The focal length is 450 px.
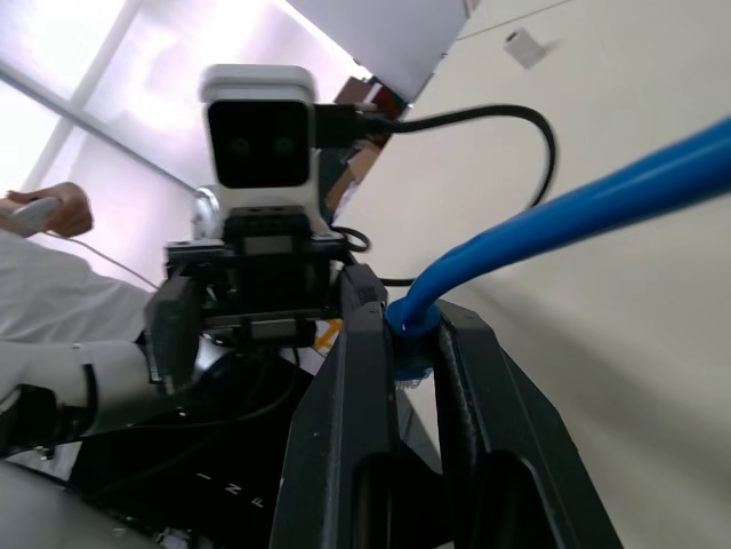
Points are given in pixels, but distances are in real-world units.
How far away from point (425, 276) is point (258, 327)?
0.441ft

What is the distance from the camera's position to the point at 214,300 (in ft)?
0.616

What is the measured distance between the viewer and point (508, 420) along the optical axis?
0.209 ft

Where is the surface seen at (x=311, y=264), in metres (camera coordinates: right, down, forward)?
(-0.021, -0.004, 0.196)

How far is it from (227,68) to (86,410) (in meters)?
0.265

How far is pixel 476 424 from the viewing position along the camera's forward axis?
6.3 cm

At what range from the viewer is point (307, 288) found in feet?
0.656

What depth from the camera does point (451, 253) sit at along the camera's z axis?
0.225 feet

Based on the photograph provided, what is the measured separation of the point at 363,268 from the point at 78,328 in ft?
2.819

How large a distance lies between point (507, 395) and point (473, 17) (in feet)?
2.411

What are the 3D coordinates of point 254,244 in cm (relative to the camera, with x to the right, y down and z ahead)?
(-4.3, -1.2, 18.2)

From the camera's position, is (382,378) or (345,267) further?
(345,267)

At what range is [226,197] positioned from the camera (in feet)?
0.622

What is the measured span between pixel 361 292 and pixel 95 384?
0.830 ft

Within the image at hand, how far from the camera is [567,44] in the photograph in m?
0.403

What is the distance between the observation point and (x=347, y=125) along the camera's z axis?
0.186 meters

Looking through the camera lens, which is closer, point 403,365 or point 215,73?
point 403,365

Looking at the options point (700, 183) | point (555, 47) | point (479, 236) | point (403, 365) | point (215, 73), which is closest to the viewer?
point (700, 183)

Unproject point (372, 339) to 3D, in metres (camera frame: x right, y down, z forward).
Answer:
(0.002, 0.011, 0.078)

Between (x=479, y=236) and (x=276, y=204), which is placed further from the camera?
(x=276, y=204)

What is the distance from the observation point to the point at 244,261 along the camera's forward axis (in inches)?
7.18

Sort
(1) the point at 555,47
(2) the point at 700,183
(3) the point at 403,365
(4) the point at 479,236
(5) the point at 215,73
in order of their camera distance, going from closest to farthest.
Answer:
1. (2) the point at 700,183
2. (4) the point at 479,236
3. (3) the point at 403,365
4. (5) the point at 215,73
5. (1) the point at 555,47
